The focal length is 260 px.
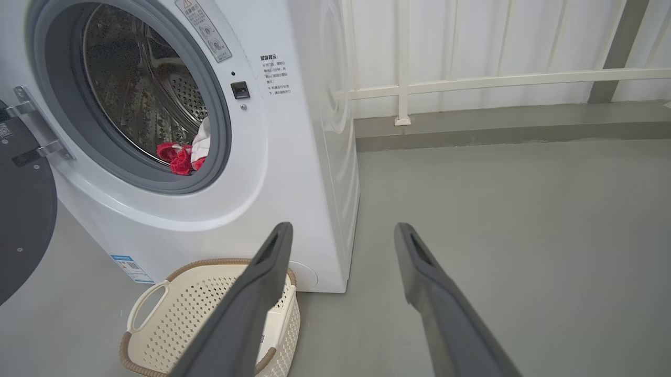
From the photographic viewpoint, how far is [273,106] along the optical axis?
0.347 meters

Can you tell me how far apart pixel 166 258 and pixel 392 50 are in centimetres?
121.0

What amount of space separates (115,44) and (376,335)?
90.9cm

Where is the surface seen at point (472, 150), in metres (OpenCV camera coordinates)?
(0.600, -0.268, 1.123)

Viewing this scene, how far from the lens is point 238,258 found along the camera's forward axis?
22.31 inches

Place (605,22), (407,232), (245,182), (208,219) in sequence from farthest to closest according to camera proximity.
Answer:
(605,22)
(208,219)
(245,182)
(407,232)

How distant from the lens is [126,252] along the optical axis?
62.5cm

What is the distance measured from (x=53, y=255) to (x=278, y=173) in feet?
3.718

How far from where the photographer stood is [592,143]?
1.031 meters

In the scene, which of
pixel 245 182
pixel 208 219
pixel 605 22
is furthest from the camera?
pixel 605 22

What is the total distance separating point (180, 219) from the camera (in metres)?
0.541

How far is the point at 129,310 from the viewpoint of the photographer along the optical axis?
67.9 centimetres

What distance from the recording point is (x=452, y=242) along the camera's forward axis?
28.00 inches

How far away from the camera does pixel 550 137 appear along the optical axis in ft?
3.501

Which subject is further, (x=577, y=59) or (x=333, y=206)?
(x=577, y=59)

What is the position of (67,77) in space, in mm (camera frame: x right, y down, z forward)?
(-471, -234, 422)

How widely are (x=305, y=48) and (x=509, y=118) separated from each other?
1200 millimetres

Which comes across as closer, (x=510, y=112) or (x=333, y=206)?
(x=333, y=206)

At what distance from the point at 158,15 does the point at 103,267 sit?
34.43 inches

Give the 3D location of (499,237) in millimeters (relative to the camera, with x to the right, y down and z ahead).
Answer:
(453, 75, 702)

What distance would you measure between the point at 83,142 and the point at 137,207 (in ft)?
0.499

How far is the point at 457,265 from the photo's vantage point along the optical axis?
64.9cm

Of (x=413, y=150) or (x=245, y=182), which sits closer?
(x=245, y=182)
